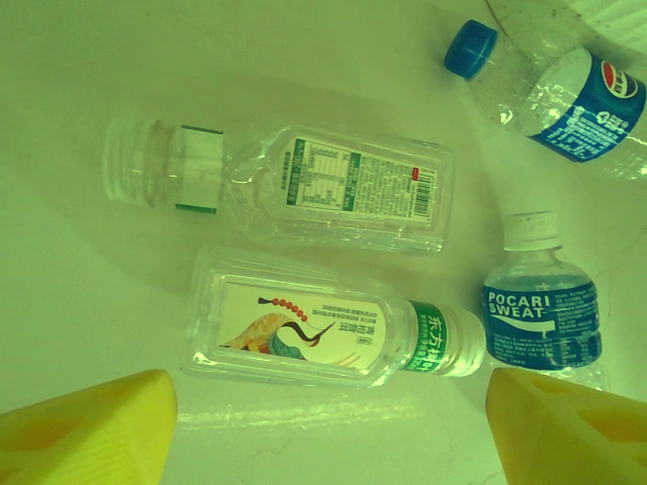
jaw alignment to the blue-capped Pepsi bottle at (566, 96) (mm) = right by 137, up by 49
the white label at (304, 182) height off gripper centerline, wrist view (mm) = up by 20
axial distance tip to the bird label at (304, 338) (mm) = 68
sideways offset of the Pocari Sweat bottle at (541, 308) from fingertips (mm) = right by 118
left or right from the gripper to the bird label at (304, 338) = left
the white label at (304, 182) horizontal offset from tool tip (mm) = left by 11
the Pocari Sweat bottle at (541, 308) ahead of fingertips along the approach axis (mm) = 112
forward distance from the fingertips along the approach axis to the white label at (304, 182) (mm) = 98
